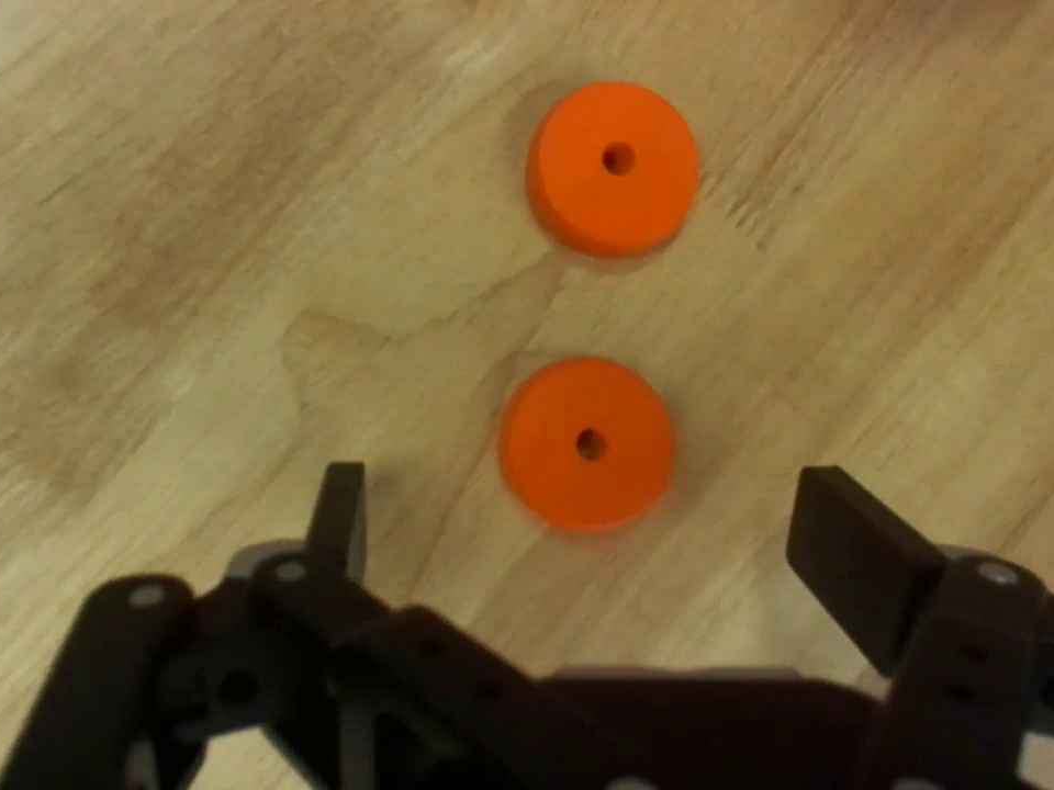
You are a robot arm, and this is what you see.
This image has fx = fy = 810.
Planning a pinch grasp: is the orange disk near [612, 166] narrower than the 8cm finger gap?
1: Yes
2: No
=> 1: Yes
